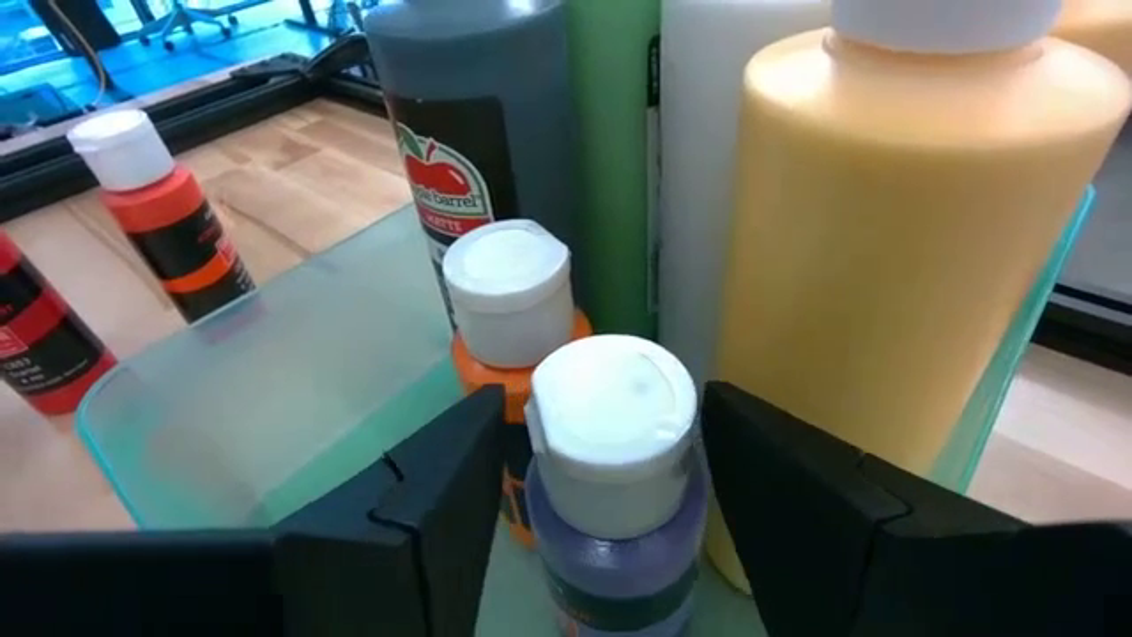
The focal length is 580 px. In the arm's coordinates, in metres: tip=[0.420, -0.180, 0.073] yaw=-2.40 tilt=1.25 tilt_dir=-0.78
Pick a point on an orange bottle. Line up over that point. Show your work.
Orange bottle: pixel (510, 291)
Spot straight below the gripper: (618, 410)
Error right in the image: about -0.018 m
Error up in the image: about 0.017 m
Image right, in the arm's axes = (cos(yaw), sin(yaw)) = (cos(-2.40), sin(-2.40)) = (-0.737, -0.675)
Image up, in the arm's axes = (-sin(yaw), cos(yaw)) = (0.675, -0.737)
Move = error right * image right + error up * image up = -0.018 * (-0.737, -0.675) + 0.017 * (0.675, -0.737) = (0.025, 0.000) m
Goal = tip + move = (0.420, -0.180) + (0.025, 0.000) = (0.445, -0.180) m
Distance to move = sqrt(0.025^2 + 0.000^2) = 0.025 m
Lined up before the move (within 0.02 m)? 0.025 >= 0.02, so no
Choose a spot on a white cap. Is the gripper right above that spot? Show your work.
White cap: pixel (609, 425)
Spot straight below the gripper: (618, 410)
Error right in the image: about -0.001 m
Error up in the image: about -0.019 m
Image right, in the arm's axes = (cos(yaw), sin(yaw)) = (cos(-2.40), sin(-2.40)) = (-0.737, -0.675)
Image up, in the arm's axes = (-sin(yaw), cos(yaw)) = (0.675, -0.737)
Move = error right * image right + error up * image up = -0.001 * (-0.737, -0.675) + (-0.019) * (0.675, -0.737) = (-0.012, 0.015) m
Goal = tip + move = (0.420, -0.180) + (-0.012, 0.015) = (0.408, -0.165) m
Distance to move = sqrt((-0.012)^2 + 0.015^2) = 0.019 m
Lined up (within 0.02 m)? 0.019 < 0.02, so yes
